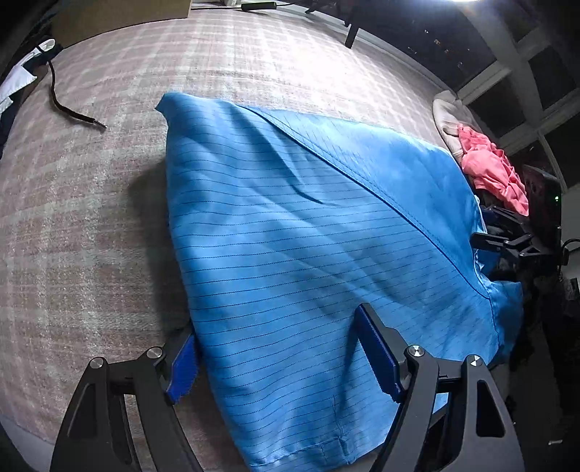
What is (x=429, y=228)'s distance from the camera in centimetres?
16.2

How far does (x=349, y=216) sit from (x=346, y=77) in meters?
0.241

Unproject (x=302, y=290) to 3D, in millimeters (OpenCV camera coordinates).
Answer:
(7, 22, 111)

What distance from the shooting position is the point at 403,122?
0.249 m

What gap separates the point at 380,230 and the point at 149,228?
5.73 inches

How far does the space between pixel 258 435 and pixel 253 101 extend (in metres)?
0.234

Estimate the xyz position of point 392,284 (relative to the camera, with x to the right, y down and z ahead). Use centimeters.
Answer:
(7.0, 2.5, 13.6)

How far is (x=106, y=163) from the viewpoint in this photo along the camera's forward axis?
0.359ft

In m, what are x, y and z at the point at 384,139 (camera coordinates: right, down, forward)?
(0.085, -0.094, 0.167)

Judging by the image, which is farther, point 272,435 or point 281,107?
point 281,107

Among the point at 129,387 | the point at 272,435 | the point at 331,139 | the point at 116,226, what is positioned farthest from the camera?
the point at 331,139

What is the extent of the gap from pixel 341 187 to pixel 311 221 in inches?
1.41

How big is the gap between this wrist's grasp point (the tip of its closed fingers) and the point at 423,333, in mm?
110

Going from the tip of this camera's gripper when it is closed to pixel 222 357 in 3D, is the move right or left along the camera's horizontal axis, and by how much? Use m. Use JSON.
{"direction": "left", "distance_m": 0.029}

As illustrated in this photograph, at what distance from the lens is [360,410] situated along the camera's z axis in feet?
0.337

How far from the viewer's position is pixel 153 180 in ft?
0.398

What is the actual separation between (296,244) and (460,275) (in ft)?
0.573

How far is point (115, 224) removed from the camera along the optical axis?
0.349 ft

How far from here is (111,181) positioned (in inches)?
4.32

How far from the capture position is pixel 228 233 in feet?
0.336

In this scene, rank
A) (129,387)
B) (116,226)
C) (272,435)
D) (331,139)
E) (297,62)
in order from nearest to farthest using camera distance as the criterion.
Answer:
(129,387) < (272,435) < (116,226) < (331,139) < (297,62)

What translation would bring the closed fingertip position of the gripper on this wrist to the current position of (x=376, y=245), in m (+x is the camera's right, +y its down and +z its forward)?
(0.056, -0.036, 0.003)

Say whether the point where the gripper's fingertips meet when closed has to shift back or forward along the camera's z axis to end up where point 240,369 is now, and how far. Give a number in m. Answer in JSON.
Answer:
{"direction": "back", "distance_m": 0.044}

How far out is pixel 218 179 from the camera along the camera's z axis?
10.4 centimetres

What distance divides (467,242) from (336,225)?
0.619 ft

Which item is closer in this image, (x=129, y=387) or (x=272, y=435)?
(x=129, y=387)

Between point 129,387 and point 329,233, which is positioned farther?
point 329,233
